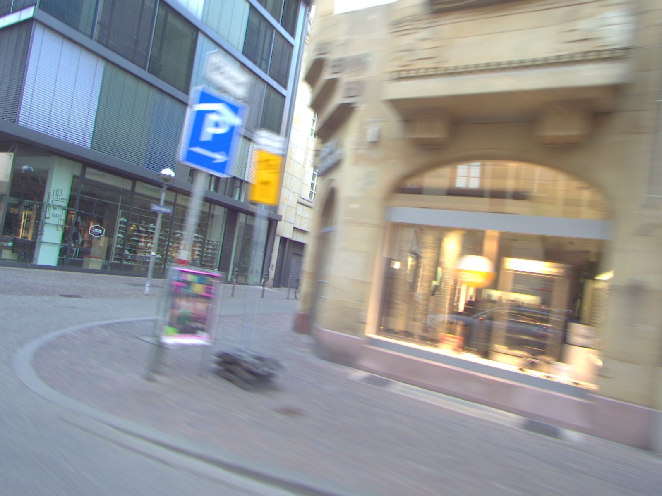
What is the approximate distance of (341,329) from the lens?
6.67 metres

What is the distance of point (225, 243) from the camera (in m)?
21.0

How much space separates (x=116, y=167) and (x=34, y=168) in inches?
118

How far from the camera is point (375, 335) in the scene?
7.05 metres

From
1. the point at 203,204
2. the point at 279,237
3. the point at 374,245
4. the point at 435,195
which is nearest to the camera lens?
the point at 374,245

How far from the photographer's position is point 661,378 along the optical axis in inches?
183

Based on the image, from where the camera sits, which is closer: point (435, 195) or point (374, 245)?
point (374, 245)

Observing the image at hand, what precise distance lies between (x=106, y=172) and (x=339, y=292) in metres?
12.5

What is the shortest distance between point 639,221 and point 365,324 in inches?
151

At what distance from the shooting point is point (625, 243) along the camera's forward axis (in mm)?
4995

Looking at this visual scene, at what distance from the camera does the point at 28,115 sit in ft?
42.1

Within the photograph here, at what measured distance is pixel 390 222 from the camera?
264 inches

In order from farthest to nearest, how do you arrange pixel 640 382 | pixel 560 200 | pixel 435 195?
pixel 435 195
pixel 560 200
pixel 640 382

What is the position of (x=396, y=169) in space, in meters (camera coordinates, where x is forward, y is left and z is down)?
(6.55, -1.05, -1.20)

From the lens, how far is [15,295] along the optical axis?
9026 millimetres

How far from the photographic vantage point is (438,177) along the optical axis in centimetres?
763

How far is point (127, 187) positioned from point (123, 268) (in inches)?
124

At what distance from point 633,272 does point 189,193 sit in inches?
648

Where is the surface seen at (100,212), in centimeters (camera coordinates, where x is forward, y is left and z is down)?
(2498, 1410, -209)

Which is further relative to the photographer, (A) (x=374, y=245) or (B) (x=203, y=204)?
(B) (x=203, y=204)

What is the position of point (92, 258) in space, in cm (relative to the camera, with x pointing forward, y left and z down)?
(1551, 910, 38)

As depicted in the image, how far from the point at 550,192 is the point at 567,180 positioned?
88 cm

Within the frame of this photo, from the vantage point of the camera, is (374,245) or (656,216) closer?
(656,216)
